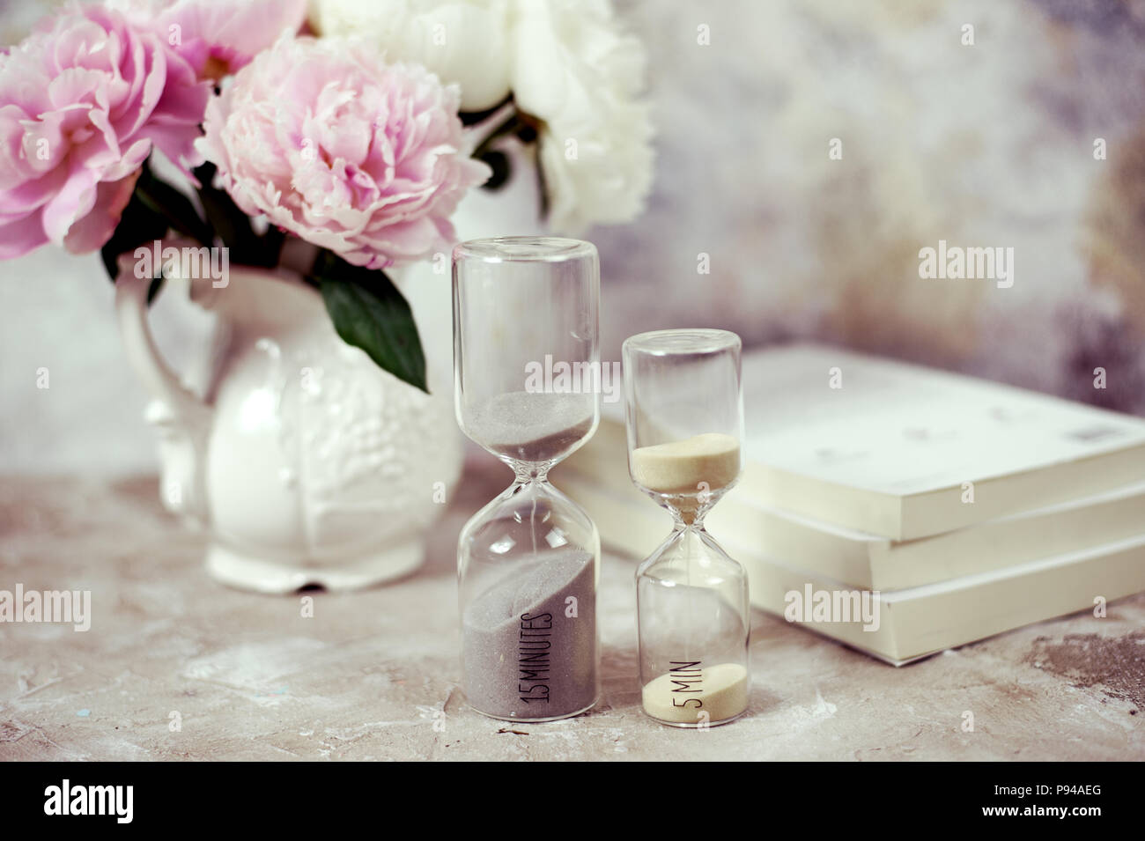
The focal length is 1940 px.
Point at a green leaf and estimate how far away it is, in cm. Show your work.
Position in the image: (371, 316)
Opposite edges: (320, 252), (428, 393)
Size in the image = √((428 − 320)² + (393 − 252)²) = 178 px
Actual size ≈ 6.0 cm
Distance from the camera = focal length × actual size ÷ size in the image = 1940 × 6.0 ÷ 178 = 65.4 cm
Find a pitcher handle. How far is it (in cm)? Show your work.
Position in the image: (166, 404)
Opposite edges: (122, 262), (203, 526)
Size in the image = √((203 − 122)² + (526 − 262)²) = 276 px
Actual size ≈ 9.9 cm
Distance from the camera = focal length × actual size ÷ size in the image = 1940 × 9.9 ÷ 276 = 69.6 cm
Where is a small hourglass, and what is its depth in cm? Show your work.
Position in the image: (529, 436)
Opposite edges: (526, 237), (533, 718)
Size in the image = √((533 − 526)² + (718 − 237)²) = 481 px
Actual size ≈ 14.7 cm
Distance from the camera = focal length × actual size ÷ size in the image = 1940 × 14.7 ÷ 481 = 59.3 cm
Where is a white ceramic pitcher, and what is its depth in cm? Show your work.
Position in the image: (294, 442)
Opposite edges: (126, 270), (415, 565)
Size in the image = √((415 − 126)² + (565 − 270)²) = 413 px
Actual size ≈ 14.7 cm
Distance from the camera = focal length × actual size ÷ size in the image = 1940 × 14.7 ÷ 413 = 69.1 cm
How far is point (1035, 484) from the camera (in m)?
0.653
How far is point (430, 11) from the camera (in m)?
0.632
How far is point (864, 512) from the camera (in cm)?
63.3
